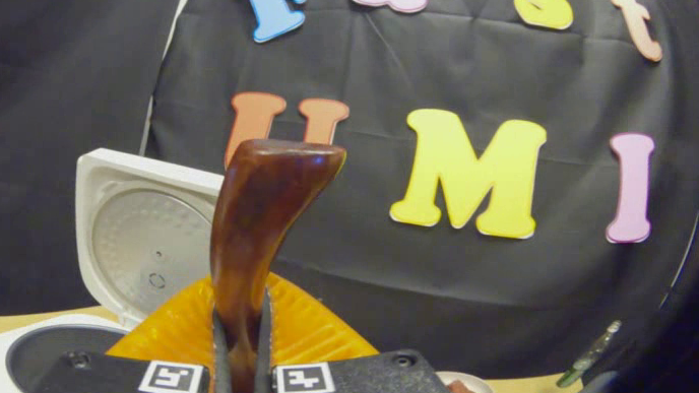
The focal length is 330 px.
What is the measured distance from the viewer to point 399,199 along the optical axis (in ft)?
2.424

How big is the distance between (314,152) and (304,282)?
71.1 centimetres

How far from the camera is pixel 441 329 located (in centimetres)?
68.5

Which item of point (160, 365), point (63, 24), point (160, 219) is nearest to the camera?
point (160, 365)

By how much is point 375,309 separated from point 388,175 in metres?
0.349

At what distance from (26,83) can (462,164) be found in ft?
4.100

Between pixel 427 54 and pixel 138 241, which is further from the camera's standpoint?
pixel 427 54

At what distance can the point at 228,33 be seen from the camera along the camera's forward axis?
0.807 m

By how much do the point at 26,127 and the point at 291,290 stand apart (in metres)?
1.052

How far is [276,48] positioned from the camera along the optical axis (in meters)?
0.779

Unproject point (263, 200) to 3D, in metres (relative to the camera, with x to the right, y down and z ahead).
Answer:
(-0.024, 0.001, 0.089)

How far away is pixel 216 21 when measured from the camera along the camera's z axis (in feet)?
2.669

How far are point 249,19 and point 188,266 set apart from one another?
2.822ft

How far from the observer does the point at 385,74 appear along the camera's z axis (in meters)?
0.746

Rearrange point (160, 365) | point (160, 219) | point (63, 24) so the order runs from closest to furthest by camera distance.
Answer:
point (160, 365) < point (160, 219) < point (63, 24)

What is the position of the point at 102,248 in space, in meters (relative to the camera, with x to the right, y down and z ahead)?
(-0.258, 0.077, 0.277)

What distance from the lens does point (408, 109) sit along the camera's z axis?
73.9 centimetres

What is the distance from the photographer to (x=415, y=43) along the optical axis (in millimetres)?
735

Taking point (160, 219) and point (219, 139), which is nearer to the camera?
point (160, 219)

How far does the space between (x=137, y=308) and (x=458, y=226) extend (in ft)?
2.084

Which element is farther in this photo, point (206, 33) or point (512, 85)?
point (206, 33)

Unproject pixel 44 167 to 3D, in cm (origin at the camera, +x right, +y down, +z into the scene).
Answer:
(-91.4, -6.4, 67.0)

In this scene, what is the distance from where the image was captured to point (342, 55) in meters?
0.756
